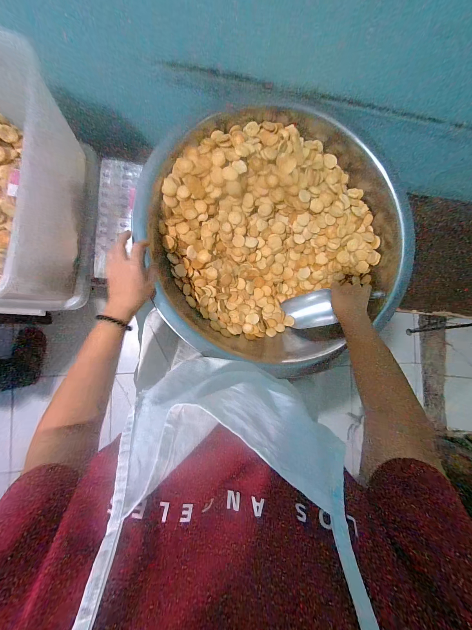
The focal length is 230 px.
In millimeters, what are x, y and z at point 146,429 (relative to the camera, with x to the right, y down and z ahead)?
(-89, 114, 230)

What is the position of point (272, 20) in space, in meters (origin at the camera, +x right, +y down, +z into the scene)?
(0.080, -0.646, 0.507)

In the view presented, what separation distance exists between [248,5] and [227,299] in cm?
65.7

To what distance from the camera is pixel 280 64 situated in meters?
0.55

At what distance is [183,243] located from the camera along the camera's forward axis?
1.888 feet

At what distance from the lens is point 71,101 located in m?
0.54

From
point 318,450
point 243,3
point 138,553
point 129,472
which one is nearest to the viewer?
point 138,553

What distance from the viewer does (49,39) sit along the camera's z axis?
480 millimetres

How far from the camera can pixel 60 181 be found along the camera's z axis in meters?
0.49

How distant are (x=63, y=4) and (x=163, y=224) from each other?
459 millimetres

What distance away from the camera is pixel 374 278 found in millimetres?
670

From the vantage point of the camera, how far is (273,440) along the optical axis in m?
0.23

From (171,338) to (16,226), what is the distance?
359mm

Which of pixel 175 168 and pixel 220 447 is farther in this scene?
pixel 175 168

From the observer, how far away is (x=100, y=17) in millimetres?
500

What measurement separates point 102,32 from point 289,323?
0.81 metres

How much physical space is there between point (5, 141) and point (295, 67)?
69.1 centimetres

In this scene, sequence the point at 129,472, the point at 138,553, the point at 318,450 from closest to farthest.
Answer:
the point at 138,553 < the point at 129,472 < the point at 318,450

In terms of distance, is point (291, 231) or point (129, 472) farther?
point (291, 231)

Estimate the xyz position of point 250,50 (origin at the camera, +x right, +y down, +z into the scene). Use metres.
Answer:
(0.034, -0.629, 0.551)

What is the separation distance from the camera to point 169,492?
0.20 m

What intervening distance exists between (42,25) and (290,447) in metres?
0.88

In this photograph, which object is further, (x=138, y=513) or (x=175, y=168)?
(x=175, y=168)
